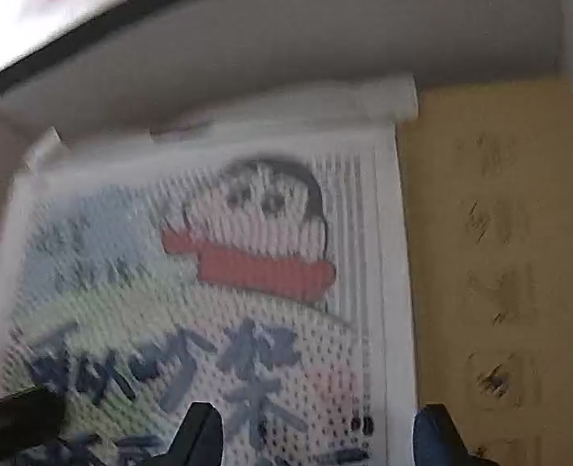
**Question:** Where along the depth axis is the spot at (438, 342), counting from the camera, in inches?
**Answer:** ~6.0 inches

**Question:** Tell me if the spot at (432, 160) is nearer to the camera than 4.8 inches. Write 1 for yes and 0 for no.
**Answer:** 0

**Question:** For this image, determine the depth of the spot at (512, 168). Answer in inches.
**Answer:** ~6.6 inches

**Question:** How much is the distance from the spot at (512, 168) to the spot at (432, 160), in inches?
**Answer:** ~1.2 inches

